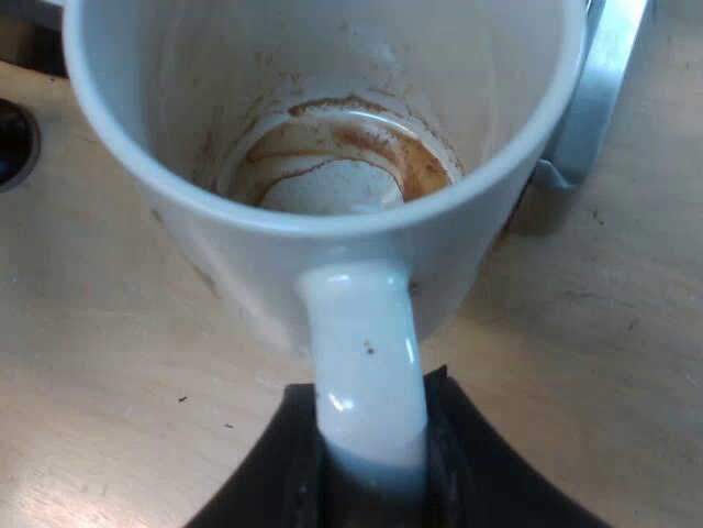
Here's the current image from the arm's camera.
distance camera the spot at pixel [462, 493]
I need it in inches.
Roughly 3.0 in from the viewpoint.
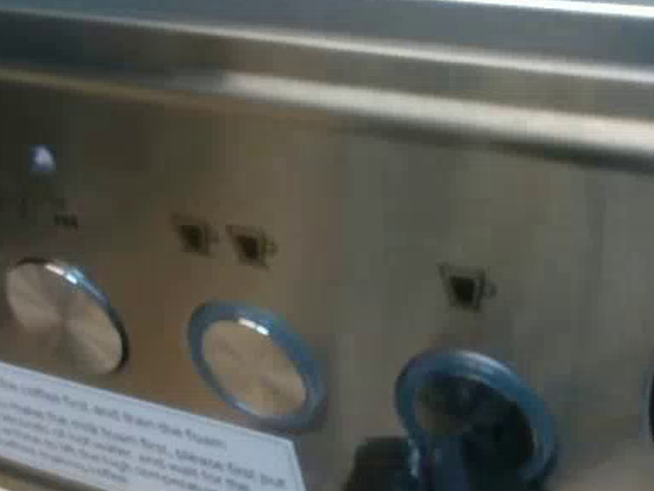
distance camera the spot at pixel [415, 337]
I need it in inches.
Roughly 4.6 in from the viewpoint.
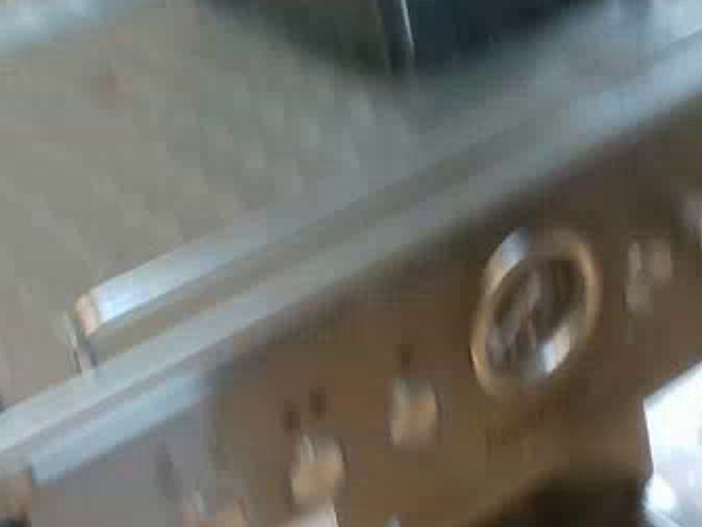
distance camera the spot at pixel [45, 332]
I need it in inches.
Roughly 11.0 in from the viewpoint.
